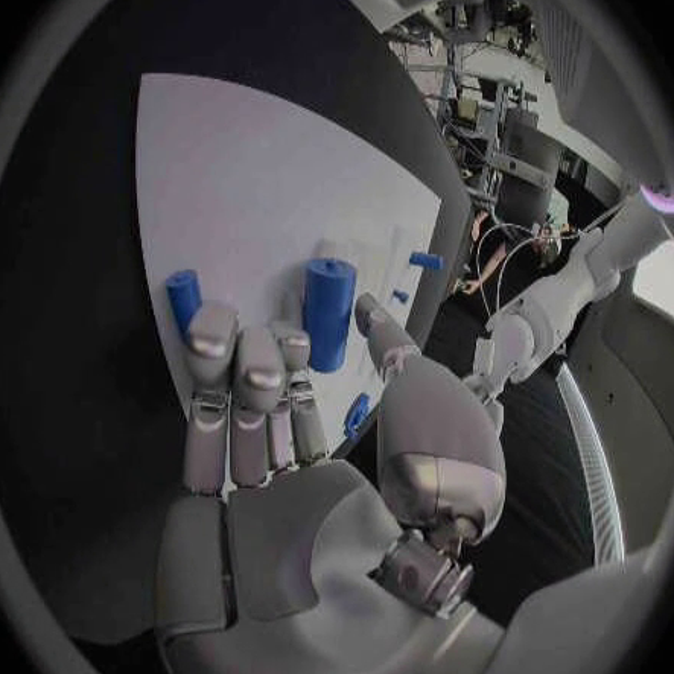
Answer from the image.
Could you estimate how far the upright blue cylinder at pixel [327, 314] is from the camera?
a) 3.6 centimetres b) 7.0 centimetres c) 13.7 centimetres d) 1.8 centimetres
c) 13.7 centimetres

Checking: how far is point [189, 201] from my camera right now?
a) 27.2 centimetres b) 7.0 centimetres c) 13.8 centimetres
b) 7.0 centimetres

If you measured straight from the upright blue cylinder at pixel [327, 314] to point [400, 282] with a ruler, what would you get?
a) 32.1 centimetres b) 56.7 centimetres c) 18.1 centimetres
c) 18.1 centimetres

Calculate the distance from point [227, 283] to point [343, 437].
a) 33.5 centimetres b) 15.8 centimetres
a) 33.5 centimetres

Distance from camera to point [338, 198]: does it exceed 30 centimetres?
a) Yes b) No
b) No

